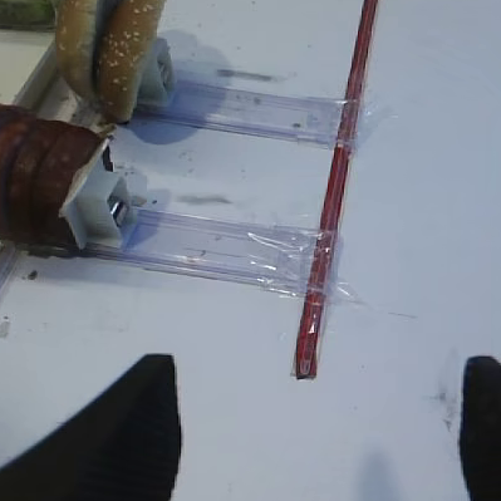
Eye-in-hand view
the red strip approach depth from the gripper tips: 25 cm
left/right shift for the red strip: right 1 cm
